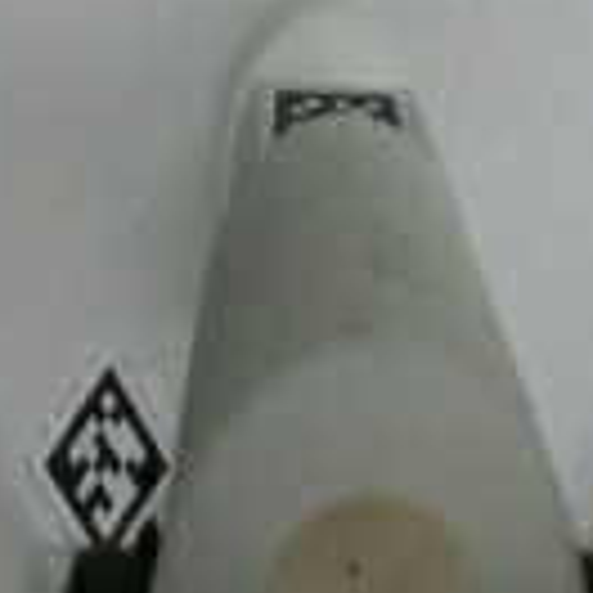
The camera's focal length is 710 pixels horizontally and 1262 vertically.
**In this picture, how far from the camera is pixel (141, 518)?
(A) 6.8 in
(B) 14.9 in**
(A)

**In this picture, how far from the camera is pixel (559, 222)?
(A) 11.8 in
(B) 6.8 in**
(B)

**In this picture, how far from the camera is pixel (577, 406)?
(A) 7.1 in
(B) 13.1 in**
(A)

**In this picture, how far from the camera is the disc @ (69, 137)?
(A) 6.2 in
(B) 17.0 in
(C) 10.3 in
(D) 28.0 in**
(A)

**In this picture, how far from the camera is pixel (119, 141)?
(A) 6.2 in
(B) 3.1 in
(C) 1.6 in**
(A)

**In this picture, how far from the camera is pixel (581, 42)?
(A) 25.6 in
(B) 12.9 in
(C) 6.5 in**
(C)

